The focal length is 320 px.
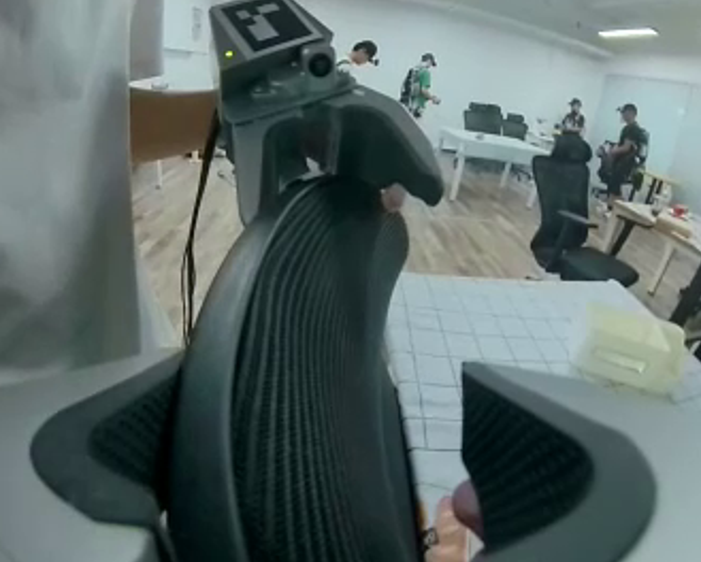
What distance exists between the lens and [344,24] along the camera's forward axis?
4.29 m

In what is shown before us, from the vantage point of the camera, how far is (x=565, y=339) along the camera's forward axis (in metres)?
0.70

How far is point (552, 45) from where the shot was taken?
4390mm

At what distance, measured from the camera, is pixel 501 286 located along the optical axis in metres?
0.85

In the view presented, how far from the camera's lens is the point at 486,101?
5012 millimetres

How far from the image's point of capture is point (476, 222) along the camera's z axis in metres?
3.23

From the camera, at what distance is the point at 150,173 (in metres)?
3.19

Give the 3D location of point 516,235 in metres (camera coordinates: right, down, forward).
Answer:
(1.697, -0.406, 3.084)

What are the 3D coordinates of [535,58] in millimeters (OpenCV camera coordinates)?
(3554, -3878, 4546)

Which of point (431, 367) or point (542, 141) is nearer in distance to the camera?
point (431, 367)

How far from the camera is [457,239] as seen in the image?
9.336 feet

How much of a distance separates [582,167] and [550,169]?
282 mm

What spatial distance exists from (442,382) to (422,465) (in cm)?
16.4

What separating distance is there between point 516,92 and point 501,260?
4.37 m

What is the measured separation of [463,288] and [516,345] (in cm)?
20.6

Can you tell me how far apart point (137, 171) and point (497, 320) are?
157.29 inches

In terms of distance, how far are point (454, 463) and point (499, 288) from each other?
0.52 m

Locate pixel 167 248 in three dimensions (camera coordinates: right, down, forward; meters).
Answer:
(-1.305, -0.189, 2.094)

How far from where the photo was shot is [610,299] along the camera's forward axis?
2.845 feet
